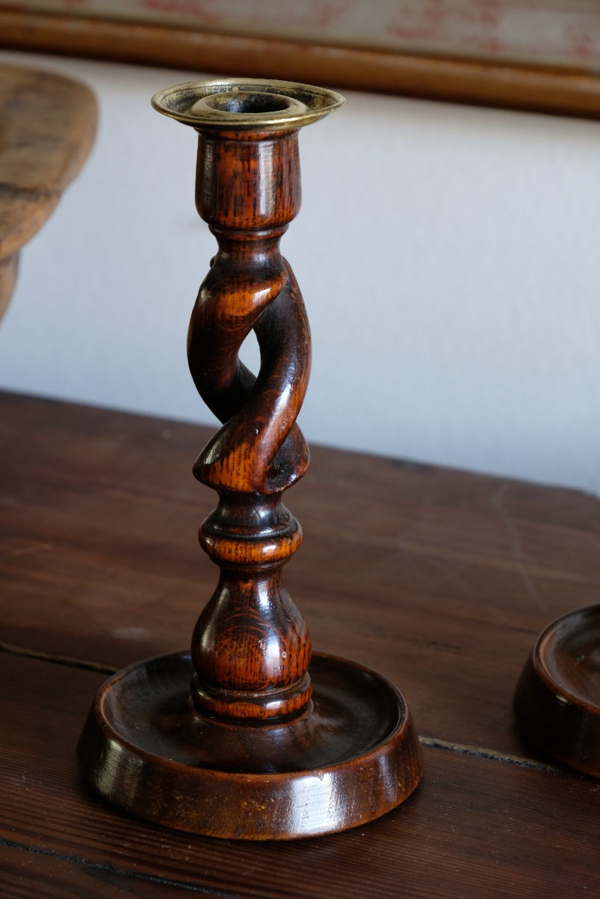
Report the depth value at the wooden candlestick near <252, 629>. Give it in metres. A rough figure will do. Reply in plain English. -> Relative to the camera, the wooden candlestick near <252, 629> sits at a depth of 0.53 metres.
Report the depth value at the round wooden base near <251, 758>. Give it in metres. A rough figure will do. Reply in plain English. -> Relative to the camera, the round wooden base near <251, 758> sits at a depth of 0.52 metres.
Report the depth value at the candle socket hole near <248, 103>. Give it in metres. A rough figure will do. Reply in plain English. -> Relative to the camera, the candle socket hole near <248, 103> sits at a depth of 0.51 metres.
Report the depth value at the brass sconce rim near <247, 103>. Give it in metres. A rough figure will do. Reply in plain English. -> Relative to the camera, the brass sconce rim near <247, 103> sits at a depth of 0.51 metres.
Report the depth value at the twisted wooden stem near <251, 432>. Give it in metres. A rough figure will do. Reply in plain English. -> Relative to the camera, the twisted wooden stem near <251, 432> sits at a depth of 0.51 metres.
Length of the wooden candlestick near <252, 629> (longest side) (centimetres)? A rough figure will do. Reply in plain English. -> The overall length of the wooden candlestick near <252, 629> works out to 22 centimetres.
